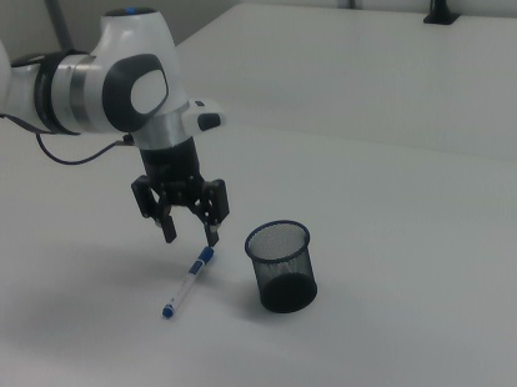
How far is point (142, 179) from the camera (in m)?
1.102
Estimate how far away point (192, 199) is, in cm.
107.1
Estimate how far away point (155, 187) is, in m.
1.084
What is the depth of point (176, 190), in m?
1.071
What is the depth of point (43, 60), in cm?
92.3
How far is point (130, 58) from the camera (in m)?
0.908
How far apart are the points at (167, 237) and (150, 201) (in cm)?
6.0
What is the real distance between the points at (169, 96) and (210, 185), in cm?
14.1
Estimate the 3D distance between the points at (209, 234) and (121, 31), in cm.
32.0
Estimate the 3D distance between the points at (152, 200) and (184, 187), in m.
0.085
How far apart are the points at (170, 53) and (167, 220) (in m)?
0.272
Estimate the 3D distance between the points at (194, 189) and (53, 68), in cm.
25.5
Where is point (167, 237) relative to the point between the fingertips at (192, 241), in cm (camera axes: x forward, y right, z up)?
0.0, -3.7, 0.6
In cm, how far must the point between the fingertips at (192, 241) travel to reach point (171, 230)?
3.8
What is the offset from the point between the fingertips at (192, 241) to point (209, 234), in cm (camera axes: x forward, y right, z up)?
-3.4, 3.0, 1.4
